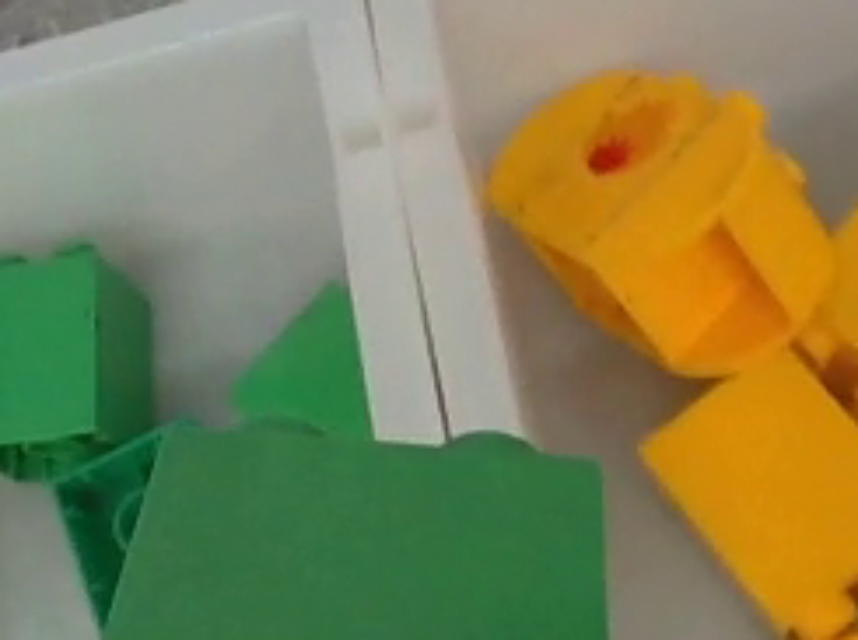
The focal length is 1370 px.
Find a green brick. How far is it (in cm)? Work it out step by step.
Position in the image: (54, 330)
Endpoints: (52, 257), (52, 477)
Size in the image = 477 - 257 = 220 px
Real size ≈ 4.6 cm
Depth = focal length * real size / size in the image = 1370 * 4.6 / 220 = 28.6 cm
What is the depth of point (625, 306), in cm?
23.9
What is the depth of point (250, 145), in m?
0.272
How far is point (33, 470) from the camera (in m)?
0.292
